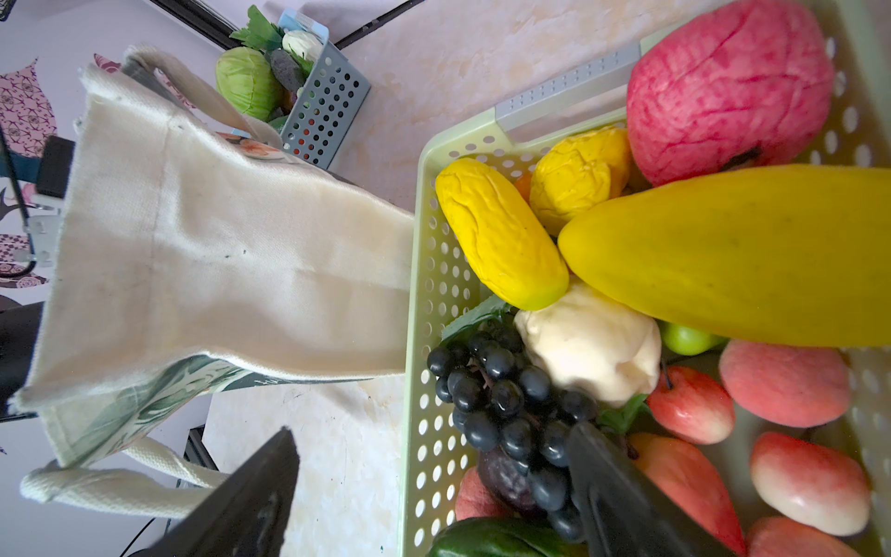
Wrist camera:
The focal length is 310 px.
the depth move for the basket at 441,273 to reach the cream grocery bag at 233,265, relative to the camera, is closer
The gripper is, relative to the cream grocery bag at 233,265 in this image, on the right.
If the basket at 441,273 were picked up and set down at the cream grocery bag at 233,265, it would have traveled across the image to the left.
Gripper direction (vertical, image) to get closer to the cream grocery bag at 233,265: up.
